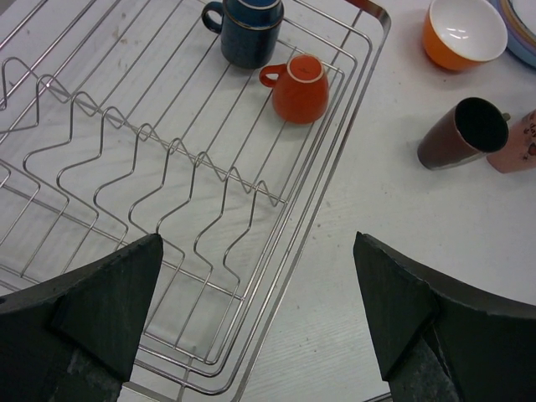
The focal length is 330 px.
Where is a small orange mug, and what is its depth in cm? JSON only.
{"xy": [300, 88], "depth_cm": 32.9}
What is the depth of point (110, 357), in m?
0.10
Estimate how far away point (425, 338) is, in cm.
8.3
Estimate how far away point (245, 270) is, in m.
0.34
